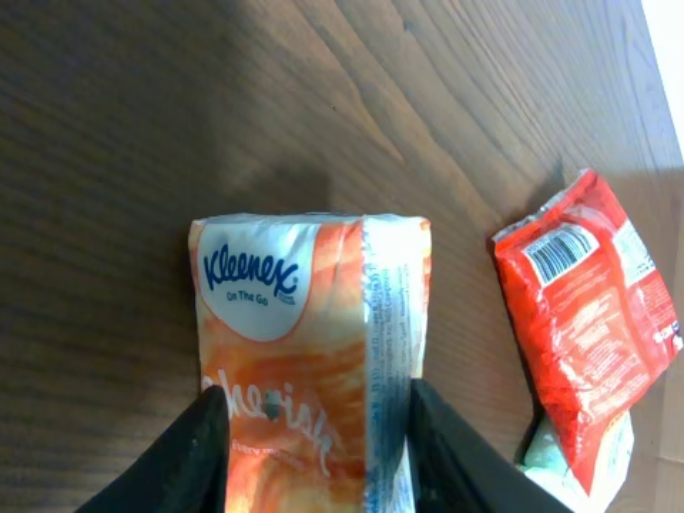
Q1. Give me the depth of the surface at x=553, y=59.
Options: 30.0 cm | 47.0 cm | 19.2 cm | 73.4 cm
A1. 30.0 cm

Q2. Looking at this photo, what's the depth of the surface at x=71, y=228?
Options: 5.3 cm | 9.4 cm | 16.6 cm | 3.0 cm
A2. 9.4 cm

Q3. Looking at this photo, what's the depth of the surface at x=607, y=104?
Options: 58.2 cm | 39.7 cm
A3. 39.7 cm

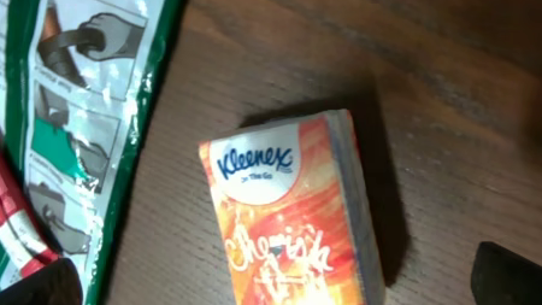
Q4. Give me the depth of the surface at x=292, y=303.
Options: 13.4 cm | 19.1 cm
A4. 13.4 cm

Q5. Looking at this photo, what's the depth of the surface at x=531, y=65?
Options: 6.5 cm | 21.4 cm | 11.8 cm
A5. 11.8 cm

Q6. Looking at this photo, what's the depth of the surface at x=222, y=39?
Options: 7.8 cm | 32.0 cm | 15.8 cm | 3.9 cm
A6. 15.8 cm

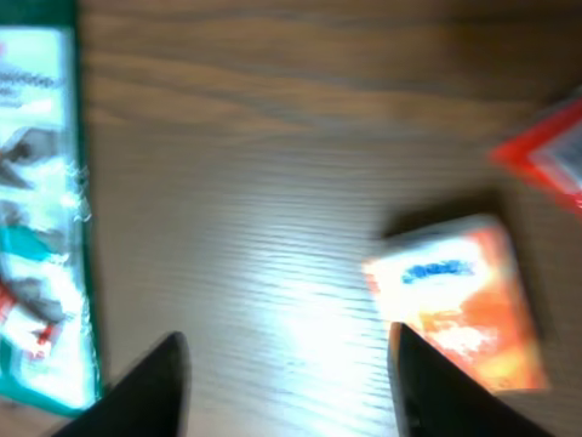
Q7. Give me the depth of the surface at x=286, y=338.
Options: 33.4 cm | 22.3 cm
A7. 22.3 cm

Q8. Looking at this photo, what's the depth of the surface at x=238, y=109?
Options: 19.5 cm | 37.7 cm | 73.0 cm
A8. 19.5 cm

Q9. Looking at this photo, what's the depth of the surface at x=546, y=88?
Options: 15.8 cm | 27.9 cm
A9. 15.8 cm

